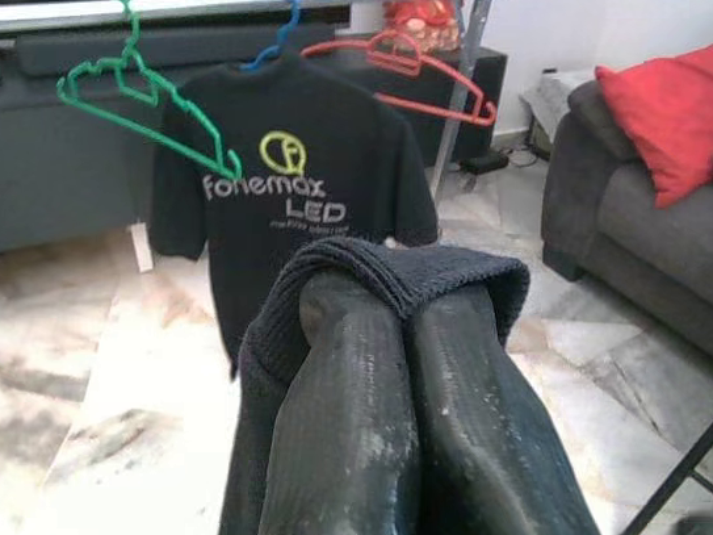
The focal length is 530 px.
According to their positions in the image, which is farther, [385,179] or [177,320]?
[177,320]

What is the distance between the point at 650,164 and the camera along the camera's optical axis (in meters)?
1.208

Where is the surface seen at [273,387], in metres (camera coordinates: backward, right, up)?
(-0.113, -0.018, -0.025)

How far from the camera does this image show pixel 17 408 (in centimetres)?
108.0

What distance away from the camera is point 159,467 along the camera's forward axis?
99.6cm

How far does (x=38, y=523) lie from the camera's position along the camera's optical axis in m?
0.905

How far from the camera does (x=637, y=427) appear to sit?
1140 millimetres

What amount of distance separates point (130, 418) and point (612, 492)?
955mm

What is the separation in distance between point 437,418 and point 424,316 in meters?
0.017

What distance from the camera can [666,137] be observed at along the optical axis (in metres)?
1.179

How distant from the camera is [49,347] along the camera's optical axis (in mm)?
1212

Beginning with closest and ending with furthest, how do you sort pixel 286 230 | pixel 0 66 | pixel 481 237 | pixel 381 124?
pixel 381 124, pixel 286 230, pixel 0 66, pixel 481 237

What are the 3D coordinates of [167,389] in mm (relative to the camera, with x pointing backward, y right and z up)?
(-1132, -405, -260)

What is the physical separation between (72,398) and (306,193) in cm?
72.0

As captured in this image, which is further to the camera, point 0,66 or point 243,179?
point 0,66

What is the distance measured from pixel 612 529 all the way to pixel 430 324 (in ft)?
3.579

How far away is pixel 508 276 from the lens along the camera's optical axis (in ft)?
0.314

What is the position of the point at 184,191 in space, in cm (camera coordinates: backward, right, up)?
(-83.3, -27.4, 12.1)

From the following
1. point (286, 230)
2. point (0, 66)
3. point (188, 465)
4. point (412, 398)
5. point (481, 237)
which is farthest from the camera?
point (481, 237)

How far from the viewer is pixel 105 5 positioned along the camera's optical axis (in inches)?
22.82

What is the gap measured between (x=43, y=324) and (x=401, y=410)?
1.433 meters

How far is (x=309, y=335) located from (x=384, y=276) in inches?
0.60
